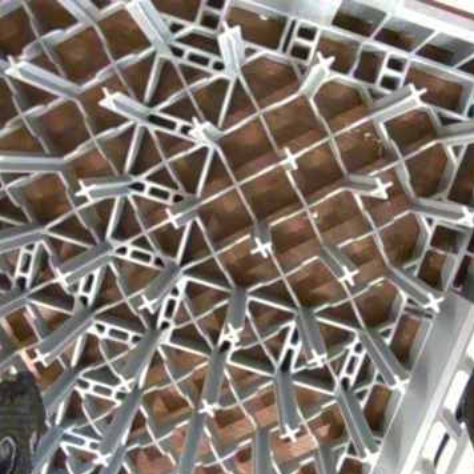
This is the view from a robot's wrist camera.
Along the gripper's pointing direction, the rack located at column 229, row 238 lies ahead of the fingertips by 9.0in.
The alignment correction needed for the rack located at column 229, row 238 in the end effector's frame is 0.8in to the left and 2.9in down.
